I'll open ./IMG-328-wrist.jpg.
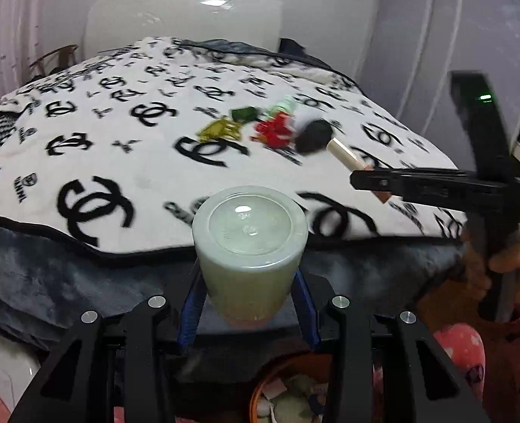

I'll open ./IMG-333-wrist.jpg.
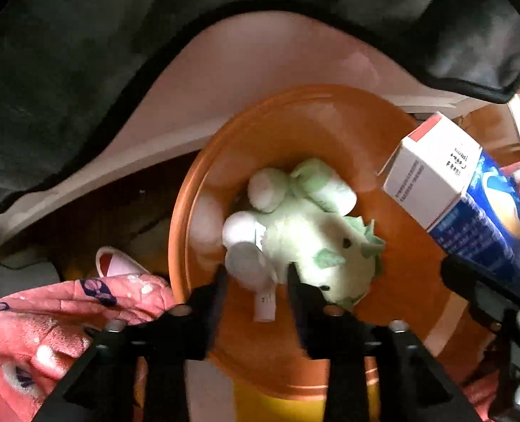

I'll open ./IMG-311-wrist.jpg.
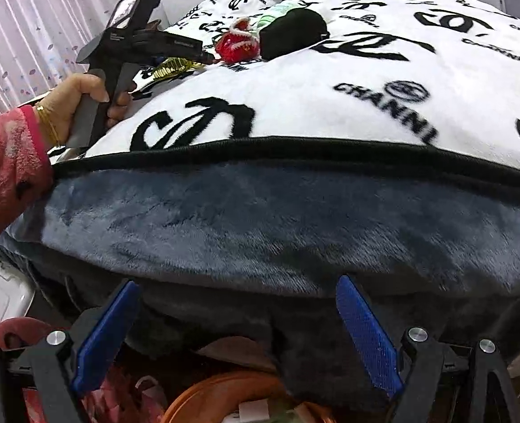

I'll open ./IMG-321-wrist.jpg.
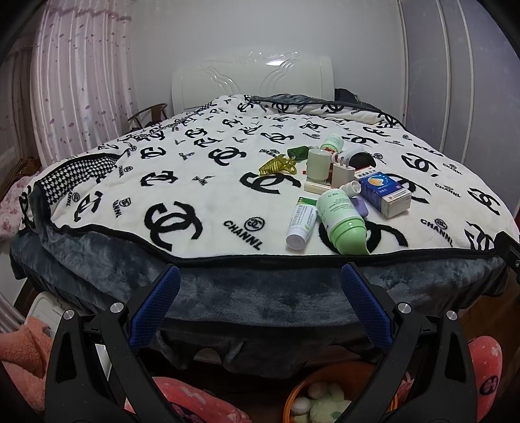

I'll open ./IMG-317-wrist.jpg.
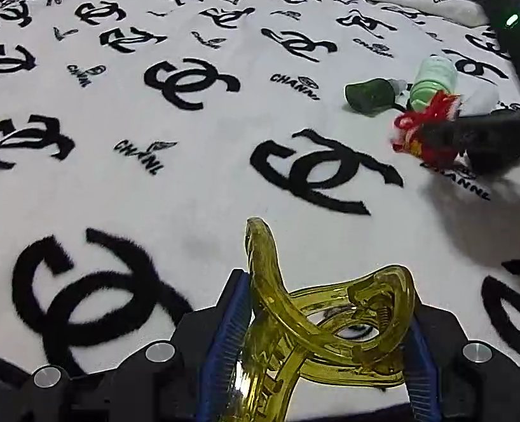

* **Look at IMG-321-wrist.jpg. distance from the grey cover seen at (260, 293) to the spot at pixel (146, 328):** 14.5 centimeters.
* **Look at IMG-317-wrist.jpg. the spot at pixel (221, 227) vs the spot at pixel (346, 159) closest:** The spot at pixel (221, 227).
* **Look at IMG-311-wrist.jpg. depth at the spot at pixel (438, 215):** 9.6 centimeters.
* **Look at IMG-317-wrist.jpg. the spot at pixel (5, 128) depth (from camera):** 30.4 centimeters.
